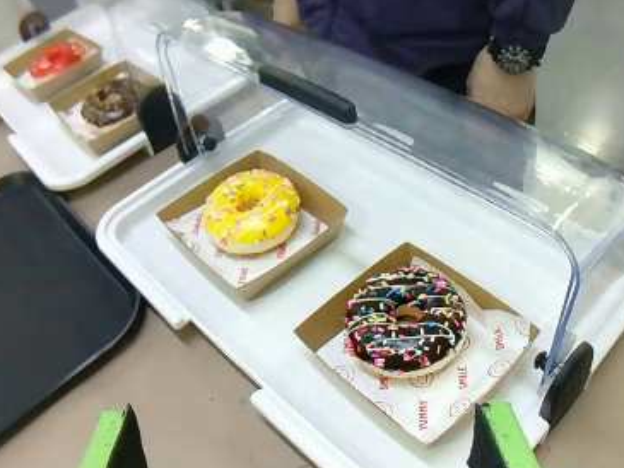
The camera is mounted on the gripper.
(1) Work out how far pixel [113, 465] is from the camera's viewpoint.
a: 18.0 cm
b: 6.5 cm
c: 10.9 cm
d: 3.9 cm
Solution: c
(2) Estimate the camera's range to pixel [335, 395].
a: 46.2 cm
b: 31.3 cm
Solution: a
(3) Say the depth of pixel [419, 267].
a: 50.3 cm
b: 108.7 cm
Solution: a
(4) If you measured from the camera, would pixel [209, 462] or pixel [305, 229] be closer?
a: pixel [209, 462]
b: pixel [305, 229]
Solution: a
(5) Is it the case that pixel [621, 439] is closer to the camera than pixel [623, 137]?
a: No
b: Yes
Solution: b
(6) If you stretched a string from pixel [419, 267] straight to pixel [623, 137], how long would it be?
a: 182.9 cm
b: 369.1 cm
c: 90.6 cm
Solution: a
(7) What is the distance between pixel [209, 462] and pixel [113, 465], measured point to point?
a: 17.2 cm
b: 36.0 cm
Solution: b
